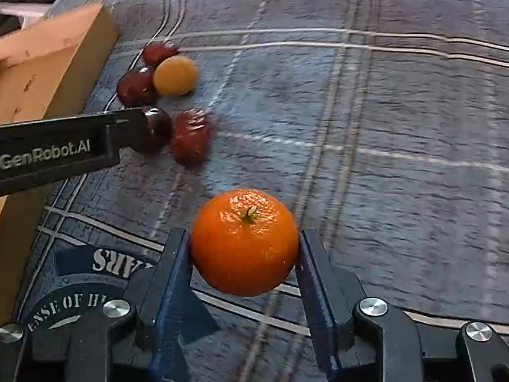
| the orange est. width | 34 mm |
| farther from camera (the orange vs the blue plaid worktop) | The blue plaid worktop |
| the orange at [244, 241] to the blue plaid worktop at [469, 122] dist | 124 mm |
